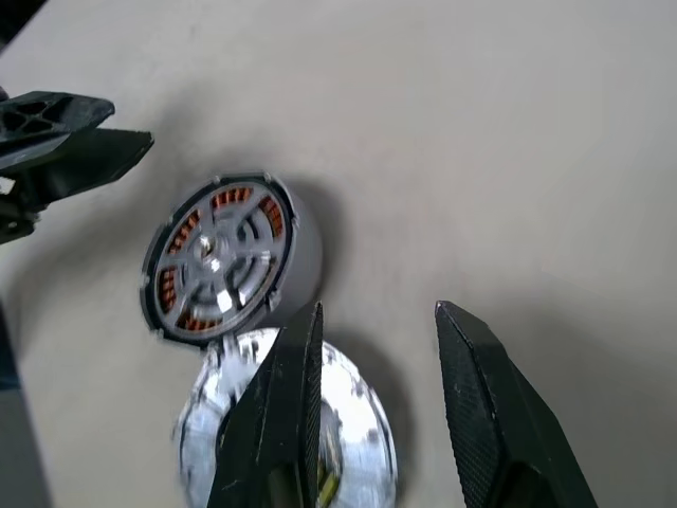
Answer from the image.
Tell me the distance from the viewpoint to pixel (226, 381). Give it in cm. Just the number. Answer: 15.7
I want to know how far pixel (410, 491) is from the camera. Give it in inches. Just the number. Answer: 4.9
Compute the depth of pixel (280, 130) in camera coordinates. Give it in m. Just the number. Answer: 0.231
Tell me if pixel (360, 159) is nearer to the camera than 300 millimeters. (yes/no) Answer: Yes
